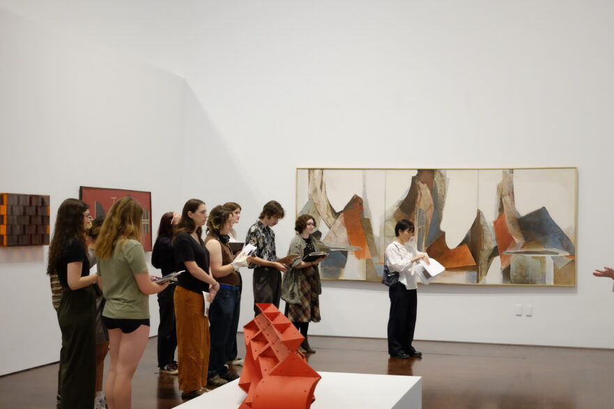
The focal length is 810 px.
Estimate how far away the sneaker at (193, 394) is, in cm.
714.0
